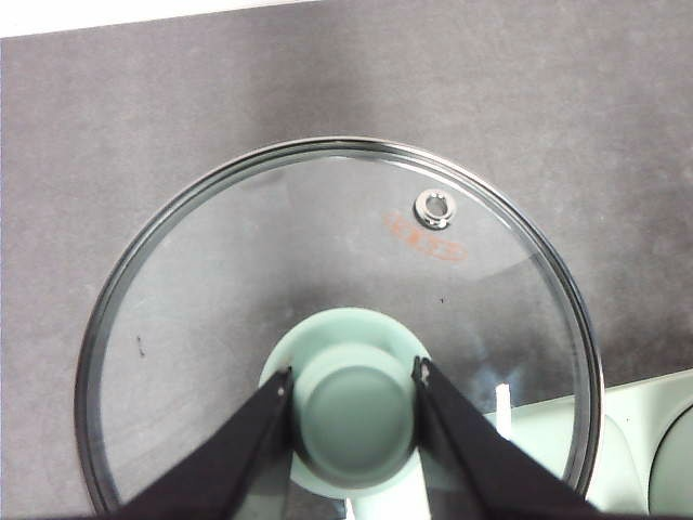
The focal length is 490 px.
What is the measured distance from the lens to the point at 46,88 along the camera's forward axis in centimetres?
41.1

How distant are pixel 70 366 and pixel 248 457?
338 mm

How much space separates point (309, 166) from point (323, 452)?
10.1 cm

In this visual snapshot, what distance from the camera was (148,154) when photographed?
0.40 metres

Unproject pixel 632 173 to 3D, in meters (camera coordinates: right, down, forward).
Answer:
(0.243, -0.076, 0.432)

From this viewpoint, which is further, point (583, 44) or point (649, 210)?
point (583, 44)

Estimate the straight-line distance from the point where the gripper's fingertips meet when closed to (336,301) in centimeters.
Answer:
22.9

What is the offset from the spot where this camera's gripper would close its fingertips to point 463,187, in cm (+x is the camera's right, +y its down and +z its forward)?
(3.8, -5.5, 5.0)

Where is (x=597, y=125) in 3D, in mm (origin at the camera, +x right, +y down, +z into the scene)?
(216, -121, 441)

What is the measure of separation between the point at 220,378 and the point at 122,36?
0.31 m

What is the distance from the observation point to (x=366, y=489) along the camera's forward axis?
0.10 meters

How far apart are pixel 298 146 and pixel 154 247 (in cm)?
5.7

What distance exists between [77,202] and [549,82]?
0.42 metres

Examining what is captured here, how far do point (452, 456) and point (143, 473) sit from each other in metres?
0.32

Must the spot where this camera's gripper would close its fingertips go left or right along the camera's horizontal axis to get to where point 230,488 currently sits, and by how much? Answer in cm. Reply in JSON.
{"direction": "left", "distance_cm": 2.0}

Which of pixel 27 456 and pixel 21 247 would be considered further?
pixel 21 247

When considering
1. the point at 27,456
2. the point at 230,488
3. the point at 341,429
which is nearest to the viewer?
the point at 230,488

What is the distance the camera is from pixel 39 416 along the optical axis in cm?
34.8

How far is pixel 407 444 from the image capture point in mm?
104

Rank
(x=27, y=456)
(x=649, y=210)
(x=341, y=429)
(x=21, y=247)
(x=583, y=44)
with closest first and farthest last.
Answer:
(x=341, y=429) → (x=27, y=456) → (x=21, y=247) → (x=649, y=210) → (x=583, y=44)

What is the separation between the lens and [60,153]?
1.304 ft

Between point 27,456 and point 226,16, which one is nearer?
point 27,456

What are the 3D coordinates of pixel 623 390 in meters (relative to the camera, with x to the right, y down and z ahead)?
(0.178, 0.087, 0.329)

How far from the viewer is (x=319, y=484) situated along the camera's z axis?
11.0 centimetres

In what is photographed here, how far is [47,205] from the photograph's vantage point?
386mm

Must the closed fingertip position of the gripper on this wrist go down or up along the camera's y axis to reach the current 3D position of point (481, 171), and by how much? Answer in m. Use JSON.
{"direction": "up", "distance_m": 0.106}

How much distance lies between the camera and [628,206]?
42.3 cm
